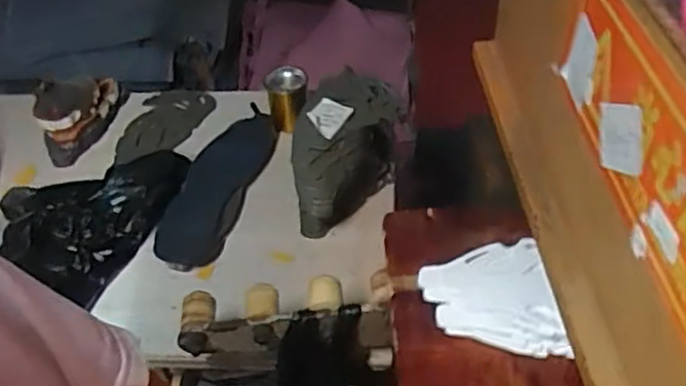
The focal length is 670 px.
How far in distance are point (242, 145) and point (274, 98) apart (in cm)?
9.9

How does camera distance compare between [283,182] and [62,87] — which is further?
[62,87]

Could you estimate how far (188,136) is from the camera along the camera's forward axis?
3.969 ft

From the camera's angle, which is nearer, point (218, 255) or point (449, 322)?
point (449, 322)

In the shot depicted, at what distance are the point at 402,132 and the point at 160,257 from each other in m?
1.048

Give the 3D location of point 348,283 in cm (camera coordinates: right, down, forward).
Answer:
(0.8, 12.8, 94.4)

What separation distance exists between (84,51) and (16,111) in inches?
28.04

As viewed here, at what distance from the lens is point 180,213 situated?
1032 mm

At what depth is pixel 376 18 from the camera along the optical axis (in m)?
2.369

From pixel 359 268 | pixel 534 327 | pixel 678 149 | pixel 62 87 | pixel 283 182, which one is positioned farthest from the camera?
pixel 62 87

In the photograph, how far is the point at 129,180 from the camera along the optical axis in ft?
3.259

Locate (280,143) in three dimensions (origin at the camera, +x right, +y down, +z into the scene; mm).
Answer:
(-107, -86, 1158)

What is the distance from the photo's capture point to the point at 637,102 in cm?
46.5

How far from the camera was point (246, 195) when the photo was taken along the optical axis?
1.069 metres

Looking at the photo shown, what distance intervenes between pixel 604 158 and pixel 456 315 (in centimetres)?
24.6

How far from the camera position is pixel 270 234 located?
3.320ft

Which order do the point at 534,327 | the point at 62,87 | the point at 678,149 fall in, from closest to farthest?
the point at 678,149
the point at 534,327
the point at 62,87

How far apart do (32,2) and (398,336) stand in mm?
1704

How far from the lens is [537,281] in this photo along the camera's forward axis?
68.8 centimetres

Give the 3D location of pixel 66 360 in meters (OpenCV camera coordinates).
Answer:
(-0.151, 0.092, 0.366)

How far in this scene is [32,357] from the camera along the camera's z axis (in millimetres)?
353

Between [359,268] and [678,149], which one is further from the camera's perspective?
[359,268]

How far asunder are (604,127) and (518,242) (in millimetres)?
247
